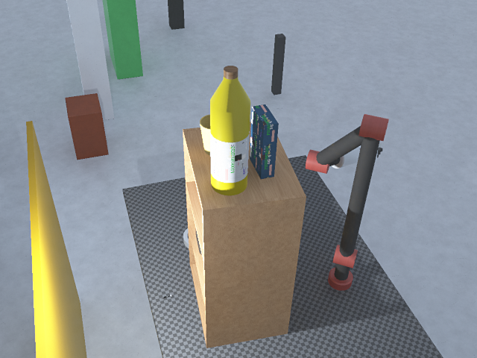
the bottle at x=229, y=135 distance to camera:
4 feet
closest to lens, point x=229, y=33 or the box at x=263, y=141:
The box at x=263, y=141
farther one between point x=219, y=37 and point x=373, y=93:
Point x=219, y=37
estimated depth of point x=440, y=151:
11 feet
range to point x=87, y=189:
10 feet
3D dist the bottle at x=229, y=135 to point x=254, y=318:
2 feet
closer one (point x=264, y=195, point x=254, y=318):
Point x=264, y=195
